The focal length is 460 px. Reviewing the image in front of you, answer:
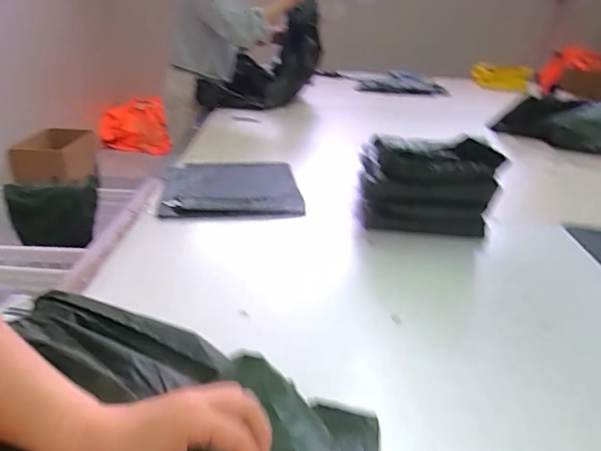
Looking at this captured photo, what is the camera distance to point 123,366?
1.698 feet

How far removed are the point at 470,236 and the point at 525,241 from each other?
0.103 metres

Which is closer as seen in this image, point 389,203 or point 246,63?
point 389,203

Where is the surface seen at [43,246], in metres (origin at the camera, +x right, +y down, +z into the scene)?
(-0.883, 0.072, 1.562)

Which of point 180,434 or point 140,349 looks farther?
point 140,349

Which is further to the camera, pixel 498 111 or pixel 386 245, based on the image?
pixel 498 111

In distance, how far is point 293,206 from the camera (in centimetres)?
97.2

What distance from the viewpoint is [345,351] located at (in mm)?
858

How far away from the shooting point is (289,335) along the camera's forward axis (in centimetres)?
88.3

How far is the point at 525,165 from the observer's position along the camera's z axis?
4.897ft

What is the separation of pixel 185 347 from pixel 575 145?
1.607 m

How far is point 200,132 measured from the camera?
1486mm

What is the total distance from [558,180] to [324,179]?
734 mm

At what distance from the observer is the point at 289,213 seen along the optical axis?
95.9 centimetres

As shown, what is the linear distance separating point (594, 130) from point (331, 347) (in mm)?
1324

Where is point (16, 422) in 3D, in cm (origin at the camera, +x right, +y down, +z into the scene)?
(-18.2, 12.6, 29.2)

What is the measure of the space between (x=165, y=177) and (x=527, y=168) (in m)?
1.124

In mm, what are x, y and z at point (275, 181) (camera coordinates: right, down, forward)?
(-60, -106, 1102)

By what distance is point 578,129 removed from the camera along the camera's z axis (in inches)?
62.80

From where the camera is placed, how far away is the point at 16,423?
29.2 cm

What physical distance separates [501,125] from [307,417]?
5.557 feet

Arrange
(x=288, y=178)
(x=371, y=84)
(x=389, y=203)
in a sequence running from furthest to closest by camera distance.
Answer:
(x=371, y=84), (x=288, y=178), (x=389, y=203)

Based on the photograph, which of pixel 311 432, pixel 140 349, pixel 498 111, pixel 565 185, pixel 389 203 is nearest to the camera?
pixel 311 432
